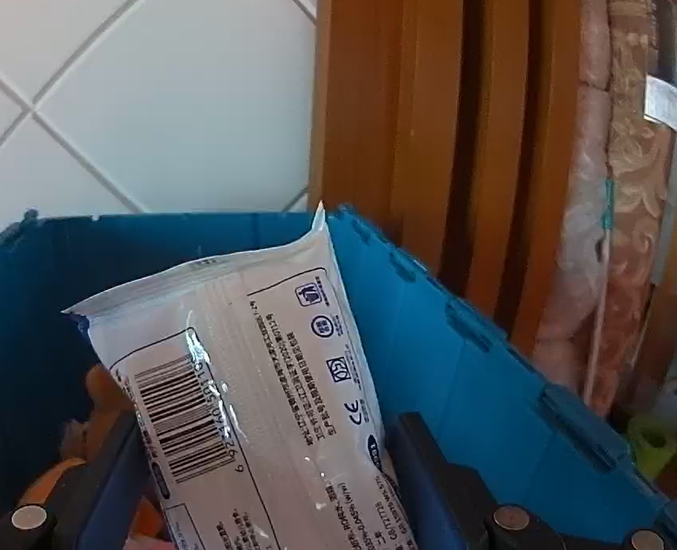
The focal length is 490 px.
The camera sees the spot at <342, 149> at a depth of 68.0 cm.
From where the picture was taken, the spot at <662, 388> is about 114.0 cm away.
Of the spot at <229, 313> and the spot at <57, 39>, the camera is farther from the spot at <57, 39>.
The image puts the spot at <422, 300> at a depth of 36.9 cm.
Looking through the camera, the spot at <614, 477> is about 17.8 cm away.
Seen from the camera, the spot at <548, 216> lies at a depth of 82.7 cm.
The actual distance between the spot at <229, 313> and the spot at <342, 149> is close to 59.9 cm.
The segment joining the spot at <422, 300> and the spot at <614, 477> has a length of 21.2 cm.
